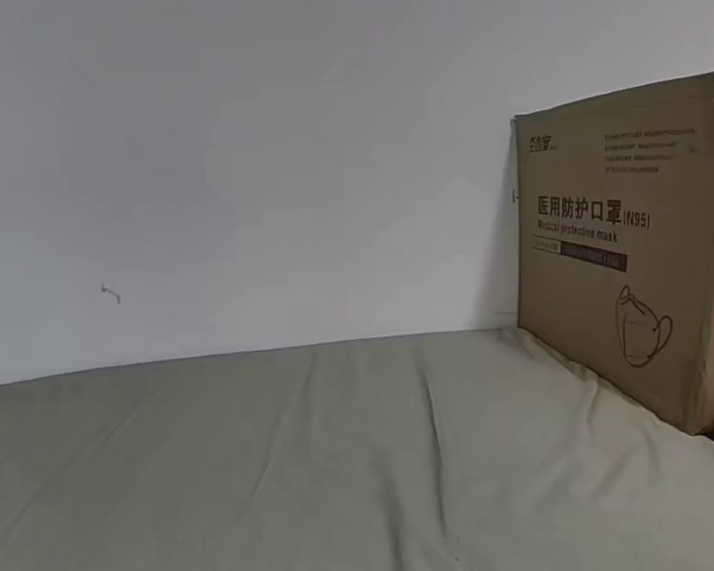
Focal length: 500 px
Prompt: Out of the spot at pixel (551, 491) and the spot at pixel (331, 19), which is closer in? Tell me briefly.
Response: the spot at pixel (551, 491)

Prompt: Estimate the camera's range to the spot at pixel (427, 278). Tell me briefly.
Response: Approximately 44.4in.

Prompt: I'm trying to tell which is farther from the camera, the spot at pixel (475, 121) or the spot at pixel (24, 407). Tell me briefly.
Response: Probably the spot at pixel (475, 121).

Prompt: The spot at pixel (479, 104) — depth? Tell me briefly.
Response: Close to 42.6in.

